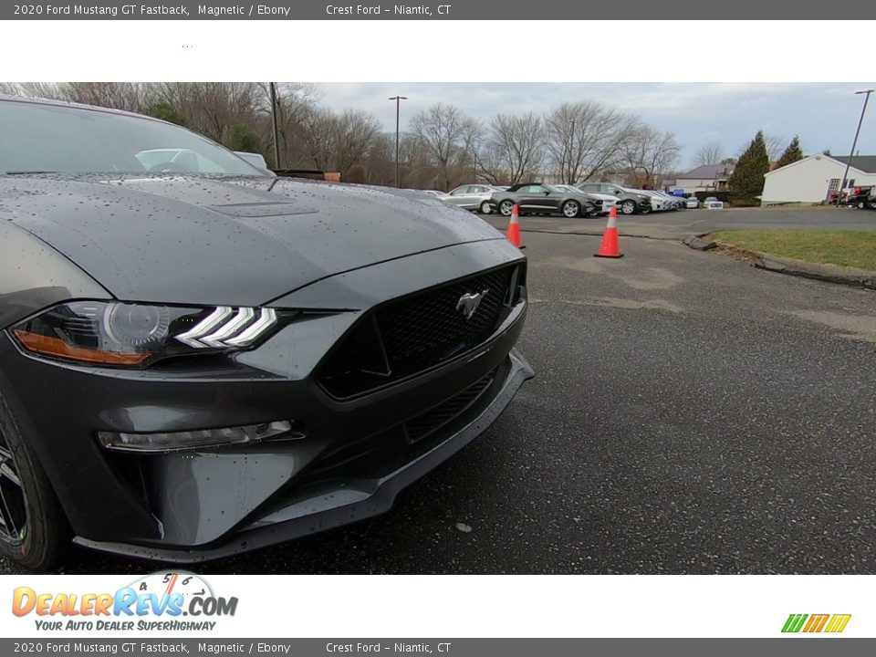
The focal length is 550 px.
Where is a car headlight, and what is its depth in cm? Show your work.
Position in the image: (143, 331)
Edge pixels: (15, 334), (294, 315)
Size in pixels = sqrt((294 - 15)^2 + (334 - 315)^2) = 280 px
Real size: about 59.5 cm
Depth = focal length * real size / size in pixels = 550 * 59.5 / 280 = 116.9 cm
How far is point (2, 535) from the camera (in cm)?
152.2
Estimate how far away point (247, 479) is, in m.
1.23
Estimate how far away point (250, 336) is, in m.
1.20
